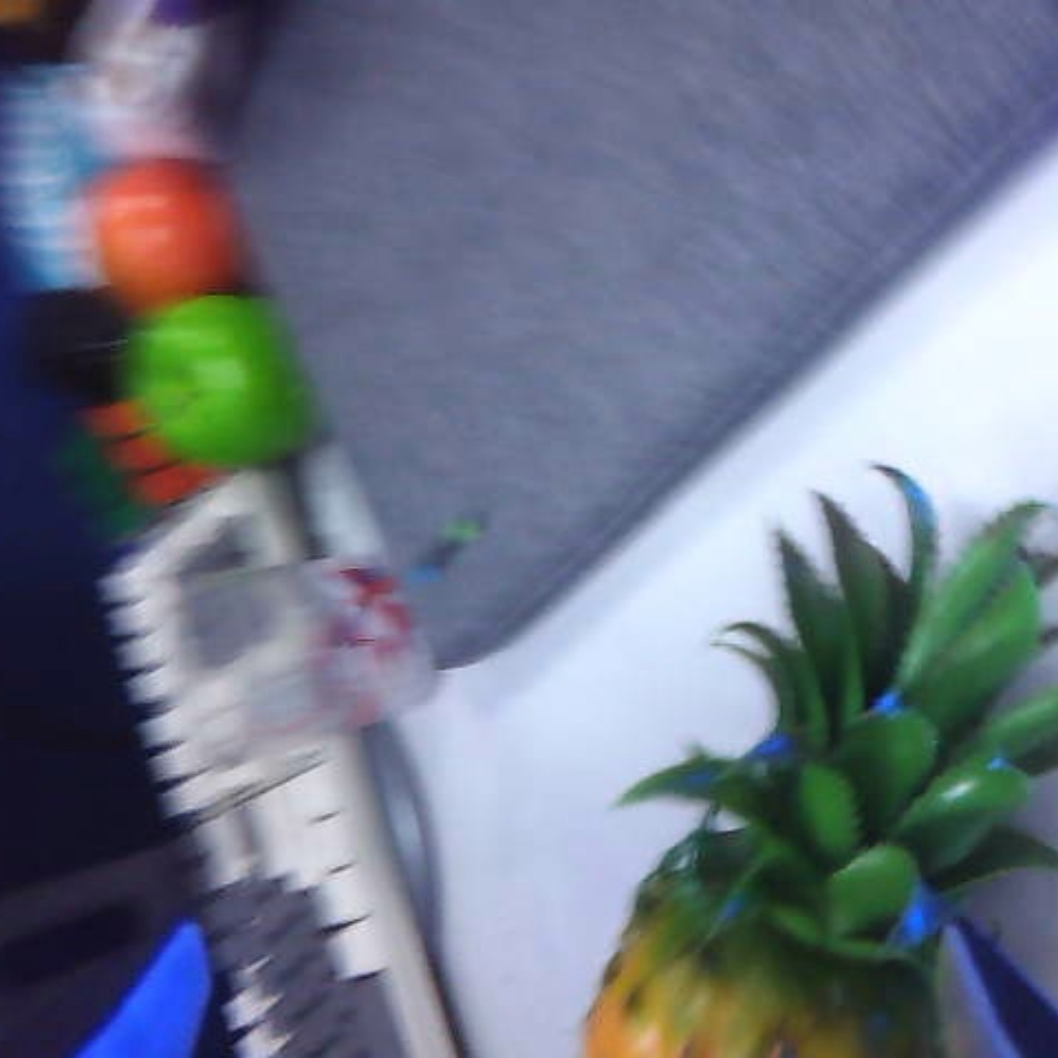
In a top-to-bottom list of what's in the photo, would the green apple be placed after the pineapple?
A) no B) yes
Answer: A
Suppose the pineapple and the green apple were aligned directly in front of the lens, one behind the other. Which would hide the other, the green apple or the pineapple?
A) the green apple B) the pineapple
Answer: B
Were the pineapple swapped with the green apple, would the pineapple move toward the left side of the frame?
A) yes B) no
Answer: A
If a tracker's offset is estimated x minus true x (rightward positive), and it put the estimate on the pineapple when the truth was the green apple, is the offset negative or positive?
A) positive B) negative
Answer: A
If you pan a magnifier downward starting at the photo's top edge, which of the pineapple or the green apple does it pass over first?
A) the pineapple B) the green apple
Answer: B
